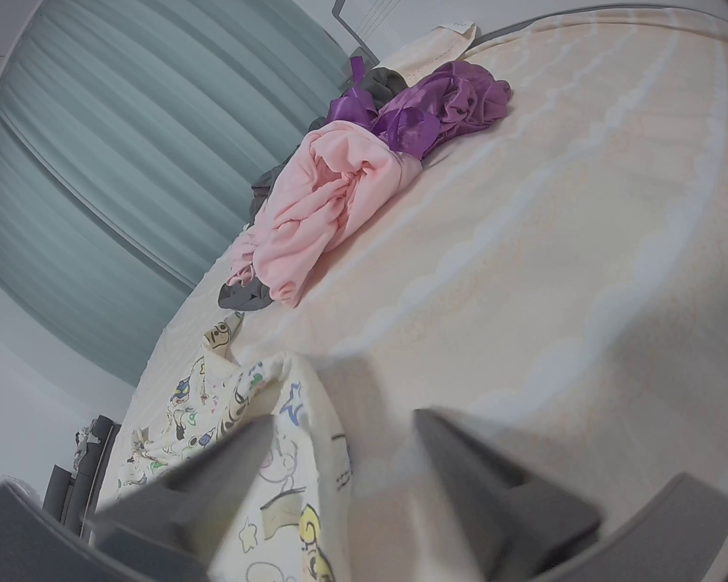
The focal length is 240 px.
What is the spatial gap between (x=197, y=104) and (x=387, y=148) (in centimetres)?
146.9

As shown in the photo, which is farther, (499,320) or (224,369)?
(224,369)

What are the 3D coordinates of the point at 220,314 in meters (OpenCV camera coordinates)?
(-0.266, 0.045, 0.407)

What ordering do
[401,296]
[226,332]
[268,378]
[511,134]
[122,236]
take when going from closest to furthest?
[268,378], [401,296], [511,134], [226,332], [122,236]

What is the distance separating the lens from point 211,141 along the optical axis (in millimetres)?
1070

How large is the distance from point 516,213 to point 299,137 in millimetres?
1436

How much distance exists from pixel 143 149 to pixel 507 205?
1.744 m

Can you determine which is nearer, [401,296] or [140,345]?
[401,296]

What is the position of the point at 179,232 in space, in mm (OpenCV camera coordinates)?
(-1155, -374, 1265)

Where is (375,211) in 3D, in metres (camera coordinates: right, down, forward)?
(0.012, -0.074, 0.222)

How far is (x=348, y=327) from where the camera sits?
16.2cm

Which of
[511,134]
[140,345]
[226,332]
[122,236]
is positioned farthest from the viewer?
[140,345]

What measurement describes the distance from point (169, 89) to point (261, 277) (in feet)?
5.131

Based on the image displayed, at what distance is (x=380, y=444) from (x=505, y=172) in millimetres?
181

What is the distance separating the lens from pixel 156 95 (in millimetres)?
821

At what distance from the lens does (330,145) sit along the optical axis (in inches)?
8.09

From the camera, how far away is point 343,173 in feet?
0.707

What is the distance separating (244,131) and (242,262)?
1247 mm

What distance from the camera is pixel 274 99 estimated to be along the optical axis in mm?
1081

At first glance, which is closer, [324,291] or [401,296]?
[401,296]

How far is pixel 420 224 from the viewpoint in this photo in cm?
17.8

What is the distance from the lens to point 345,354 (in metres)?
0.147

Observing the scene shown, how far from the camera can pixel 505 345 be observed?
91 mm
